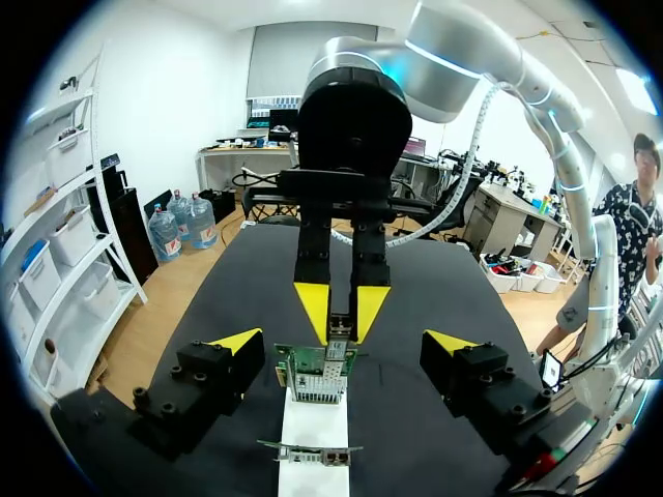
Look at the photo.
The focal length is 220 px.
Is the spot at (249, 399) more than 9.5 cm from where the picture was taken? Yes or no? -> Yes.
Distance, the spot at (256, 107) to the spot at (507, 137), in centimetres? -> About 361.3 cm.
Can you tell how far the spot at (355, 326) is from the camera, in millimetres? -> About 137 mm.
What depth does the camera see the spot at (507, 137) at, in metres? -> About 2.053 m.
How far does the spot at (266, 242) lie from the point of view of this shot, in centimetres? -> About 52.8 cm.
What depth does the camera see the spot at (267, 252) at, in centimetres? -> About 49.9 cm.
